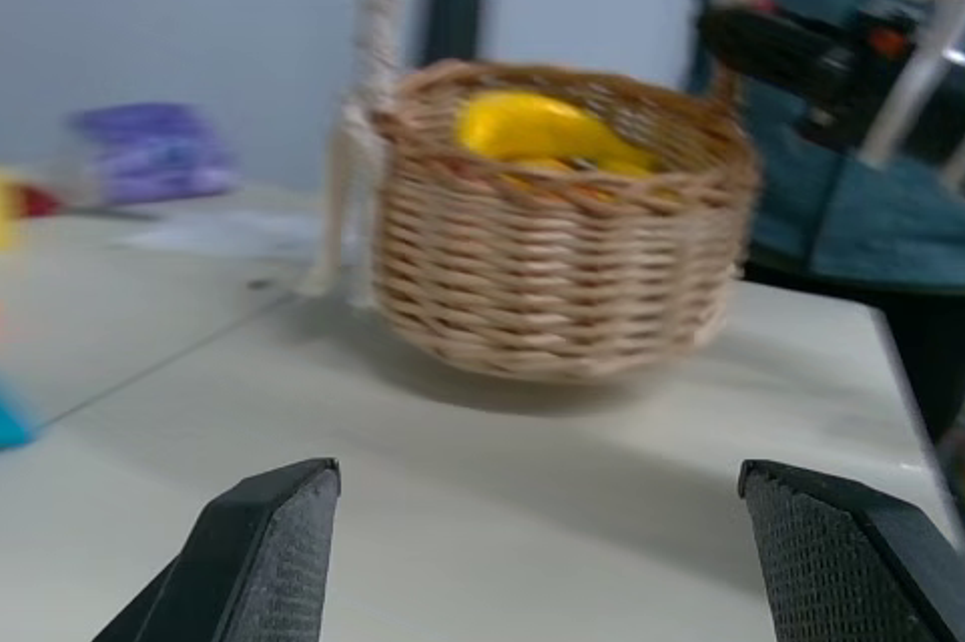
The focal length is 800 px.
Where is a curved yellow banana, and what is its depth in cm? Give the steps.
Location: (506, 125)
Edges: (553, 154), (556, 98)
Size in pixels = √((556 - 553)² + (154 - 98)²) = 56 px
True size ≈ 3.0 cm
Depth = focal length · true size / size in pixels = 800 · 3.0 / 56 = 42.9 cm
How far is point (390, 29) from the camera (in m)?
0.358
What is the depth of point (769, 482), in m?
0.096
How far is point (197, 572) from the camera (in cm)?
7.0
